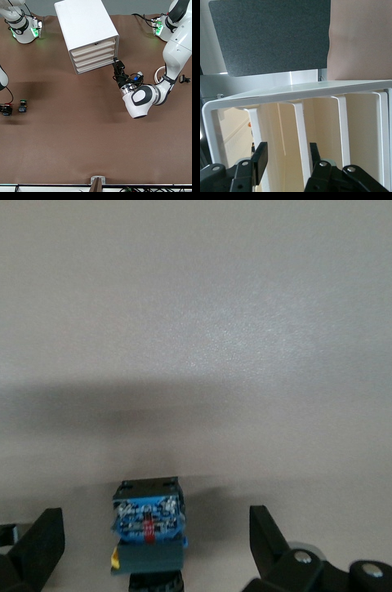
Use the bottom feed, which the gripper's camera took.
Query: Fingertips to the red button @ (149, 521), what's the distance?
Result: Estimated at 16 millimetres.
